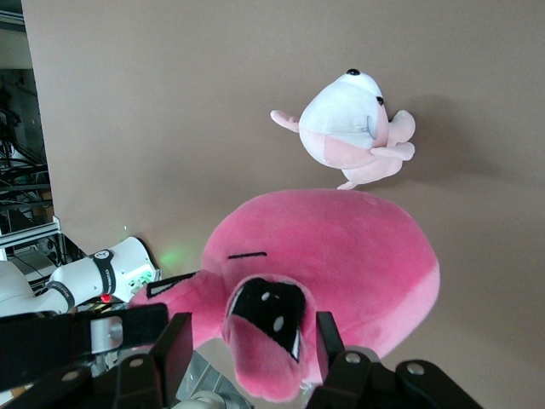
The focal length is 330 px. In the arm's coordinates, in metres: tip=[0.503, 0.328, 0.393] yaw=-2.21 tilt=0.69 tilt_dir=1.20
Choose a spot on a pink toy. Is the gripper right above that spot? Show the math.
Pink toy: at (294, 255)
Going straight down, the gripper lands at: (252, 325)
Gap right in the image ≈ 0.005 m
Gap up in the image ≈ 0.029 m
Image right, in the arm's axes = (cos(yaw), sin(yaw)) = (cos(-2.21), sin(-2.21)) = (-0.597, -0.803)
Image up, in the arm's axes = (-sin(yaw), cos(yaw)) = (0.803, -0.597)
Move = gap right × image right + gap up × image up = 0.005 × (-0.597, -0.803) + 0.029 × (0.803, -0.597) = (0.020, -0.021) m
Goal = tip + move = (0.503, 0.328) + (0.020, -0.021) = (0.523, 0.307) m
Length of the move = √(0.020² + (-0.021)²) = 0.029 m
Lined up (within 0.02 m)? 0.029 ≥ 0.02, so no
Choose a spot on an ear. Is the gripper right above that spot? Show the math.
Ear: at (290, 123)
Going straight down, the gripper lands at: (252, 325)
Gap right in the image ≈ -0.145 m, ignoring height (the point only appears right of the landing spot because of the viewpoint)
Gap up in the image ≈ 0.086 m
Image right, in the arm's axes = (cos(yaw), sin(yaw)) = (cos(-2.21), sin(-2.21)) = (-0.597, -0.803)
Image up, in the arm's axes = (-sin(yaw), cos(yaw)) = (0.803, -0.597)
Move = gap right × image right + gap up × image up = -0.145 × (-0.597, -0.803) + 0.086 × (0.803, -0.597) = (0.156, 0.065) m
Goal = tip + move = (0.503, 0.328) + (0.156, 0.065) = (0.659, 0.393) m
Length of the move = √(0.156² + 0.065²) = 0.169 m
Lined up (within 0.02 m)? 0.169 ≥ 0.02, so no
